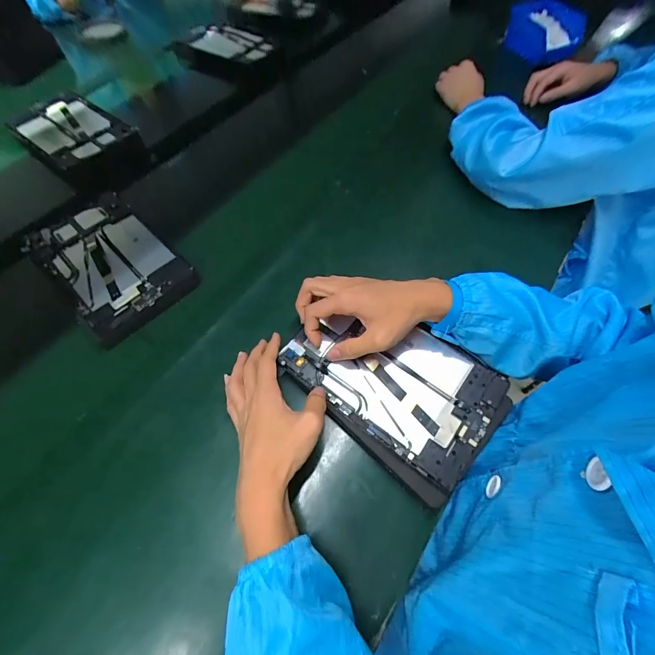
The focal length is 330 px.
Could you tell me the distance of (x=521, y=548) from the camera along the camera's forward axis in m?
0.200

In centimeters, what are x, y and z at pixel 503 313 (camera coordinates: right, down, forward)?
(19.6, -1.6, 36.8)

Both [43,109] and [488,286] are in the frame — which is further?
[43,109]

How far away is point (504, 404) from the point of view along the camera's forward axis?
37.1 cm

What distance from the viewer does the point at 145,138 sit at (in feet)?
3.840

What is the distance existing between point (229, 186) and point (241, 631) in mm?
647

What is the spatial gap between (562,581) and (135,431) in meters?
0.403

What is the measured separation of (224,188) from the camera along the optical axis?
641 mm

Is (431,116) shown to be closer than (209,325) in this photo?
No

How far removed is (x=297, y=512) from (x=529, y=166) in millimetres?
547

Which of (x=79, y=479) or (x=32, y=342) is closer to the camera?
(x=79, y=479)

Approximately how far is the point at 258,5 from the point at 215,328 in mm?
914

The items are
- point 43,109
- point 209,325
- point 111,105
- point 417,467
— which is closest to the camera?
point 417,467

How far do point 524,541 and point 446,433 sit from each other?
16.2cm

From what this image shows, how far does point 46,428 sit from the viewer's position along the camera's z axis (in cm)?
35.6

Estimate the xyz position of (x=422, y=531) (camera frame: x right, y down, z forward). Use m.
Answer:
(0.096, 0.208, 0.337)

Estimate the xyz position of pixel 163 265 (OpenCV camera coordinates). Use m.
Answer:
(-0.236, -0.089, 0.475)

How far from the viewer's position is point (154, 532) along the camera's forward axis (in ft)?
1.167

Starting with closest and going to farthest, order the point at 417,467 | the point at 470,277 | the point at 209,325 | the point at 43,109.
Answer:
the point at 417,467 < the point at 470,277 < the point at 209,325 < the point at 43,109

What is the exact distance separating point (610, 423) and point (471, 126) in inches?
20.51

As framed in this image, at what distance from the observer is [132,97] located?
40.76 inches

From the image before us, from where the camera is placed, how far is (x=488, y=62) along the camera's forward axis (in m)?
0.885

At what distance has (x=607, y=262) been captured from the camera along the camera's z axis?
1.931ft
